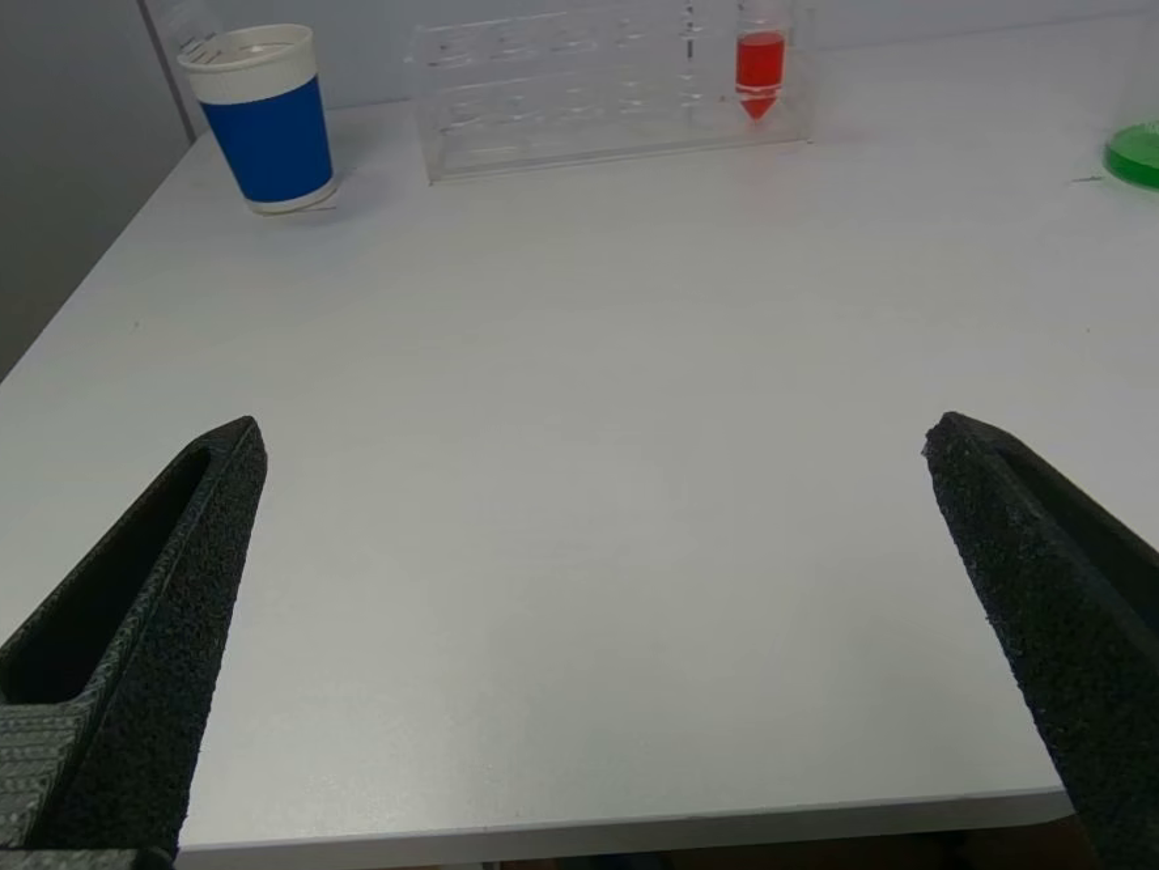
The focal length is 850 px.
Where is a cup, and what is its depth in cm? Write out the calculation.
Position in the image: (251, 69)
Edges: (212, 128), (323, 111)
Apparent size = √((323 − 212)² + (128 − 111)²) = 112 px
True size ≈ 6.7 cm
Depth = focal length × true size / apparent size = 850 × 6.7 / 112 = 50.8 cm
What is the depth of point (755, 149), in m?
0.518
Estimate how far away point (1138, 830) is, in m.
0.077
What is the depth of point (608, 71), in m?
0.588
